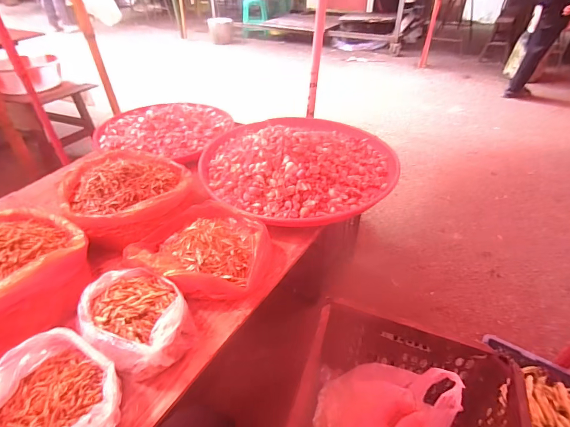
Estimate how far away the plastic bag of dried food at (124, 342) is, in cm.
68.6
